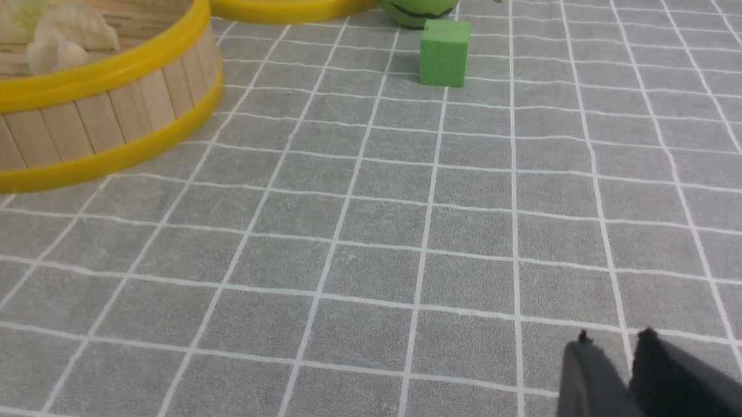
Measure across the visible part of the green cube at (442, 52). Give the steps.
Physical size ≈ 3.4 cm
Edge pixels: (420, 50), (467, 55)
Size in pixels = sqrt((467 - 420)^2 + (55 - 50)^2) = 47 px
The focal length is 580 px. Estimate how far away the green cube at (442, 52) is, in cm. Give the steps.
Depth = focal length * physical size / size in pixels = 580 * 3.4 / 47 = 42.0 cm
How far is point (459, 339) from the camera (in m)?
0.268
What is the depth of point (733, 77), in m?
0.453
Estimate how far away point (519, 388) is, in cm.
24.9
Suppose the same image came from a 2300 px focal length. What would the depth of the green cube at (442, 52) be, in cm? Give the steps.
Depth = focal length * physical size / size in pixels = 2300 * 3.4 / 47 = 166.4 cm
